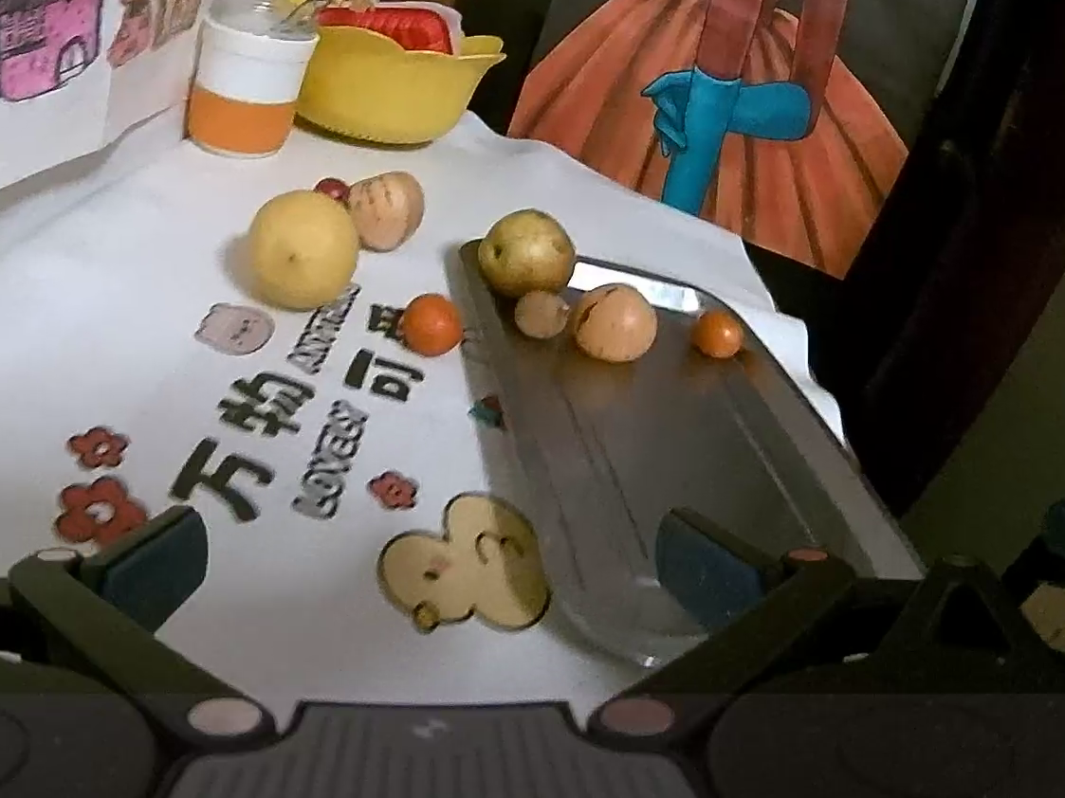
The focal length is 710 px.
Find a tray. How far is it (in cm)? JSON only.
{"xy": [722, 440], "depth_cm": 34.5}
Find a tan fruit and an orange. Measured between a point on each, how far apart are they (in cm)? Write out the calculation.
Tan fruit: at (301, 244), depth ≈ 30.7 cm
Orange: at (432, 324), depth ≈ 32.8 cm
Difference in the image plane ≈ 6.8 cm
Depth difference = 32.8 - 30.7 = 2.1 cm
Total distance = √(difference in the image plane² + depth difference²) = √(6.8² + 2.1²) = 7.1 cm
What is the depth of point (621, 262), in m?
0.52
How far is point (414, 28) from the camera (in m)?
0.52
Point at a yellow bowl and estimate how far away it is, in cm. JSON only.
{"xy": [375, 89], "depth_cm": 52.0}
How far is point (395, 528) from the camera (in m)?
0.24
